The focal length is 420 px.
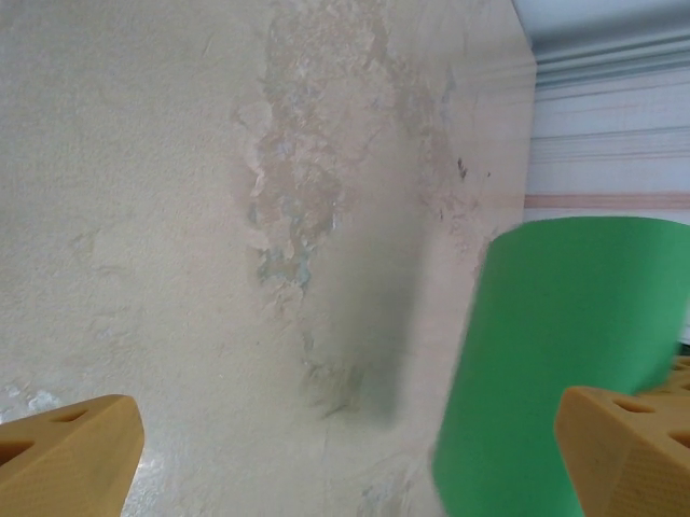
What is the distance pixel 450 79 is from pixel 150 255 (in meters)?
0.354

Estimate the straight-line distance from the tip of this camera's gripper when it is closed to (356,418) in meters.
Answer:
0.240

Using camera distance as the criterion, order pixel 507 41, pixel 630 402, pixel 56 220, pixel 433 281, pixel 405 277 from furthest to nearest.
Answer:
pixel 507 41 → pixel 433 281 → pixel 405 277 → pixel 56 220 → pixel 630 402

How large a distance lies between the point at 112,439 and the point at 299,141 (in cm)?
18.9

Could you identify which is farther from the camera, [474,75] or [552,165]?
[552,165]

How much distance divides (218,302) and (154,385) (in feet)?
0.149

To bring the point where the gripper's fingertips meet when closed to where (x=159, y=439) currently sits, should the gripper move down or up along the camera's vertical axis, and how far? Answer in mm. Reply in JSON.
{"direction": "down", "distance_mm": 46}

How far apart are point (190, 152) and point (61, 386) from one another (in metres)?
0.104

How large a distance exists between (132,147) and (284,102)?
0.305 ft

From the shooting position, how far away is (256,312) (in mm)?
223

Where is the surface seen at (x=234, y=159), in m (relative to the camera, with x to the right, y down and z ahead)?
(-0.051, -0.046, 0.203)

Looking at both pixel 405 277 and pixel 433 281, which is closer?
pixel 405 277

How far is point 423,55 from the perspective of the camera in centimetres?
36.2

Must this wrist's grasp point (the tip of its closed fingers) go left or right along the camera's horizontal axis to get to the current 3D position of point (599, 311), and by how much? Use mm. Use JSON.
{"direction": "right", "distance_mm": 129}

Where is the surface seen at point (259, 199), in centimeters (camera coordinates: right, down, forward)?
(-4.2, -2.9, 21.9)

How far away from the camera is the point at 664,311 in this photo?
0.205 m

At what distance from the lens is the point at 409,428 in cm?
39.8

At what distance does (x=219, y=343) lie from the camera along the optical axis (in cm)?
20.4

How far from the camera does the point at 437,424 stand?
458mm

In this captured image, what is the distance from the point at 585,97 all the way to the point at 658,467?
82.1 cm

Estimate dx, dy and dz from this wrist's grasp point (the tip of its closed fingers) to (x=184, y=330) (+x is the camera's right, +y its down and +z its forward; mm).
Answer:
(-71, -1, 94)

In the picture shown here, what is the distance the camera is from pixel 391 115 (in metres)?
0.325

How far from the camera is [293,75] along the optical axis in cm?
23.3

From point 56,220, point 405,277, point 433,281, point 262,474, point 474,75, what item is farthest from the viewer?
point 474,75

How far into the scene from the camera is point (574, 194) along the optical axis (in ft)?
2.377

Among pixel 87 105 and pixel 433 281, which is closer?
pixel 87 105

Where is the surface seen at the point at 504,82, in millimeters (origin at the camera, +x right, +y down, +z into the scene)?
(223, -237, 570)
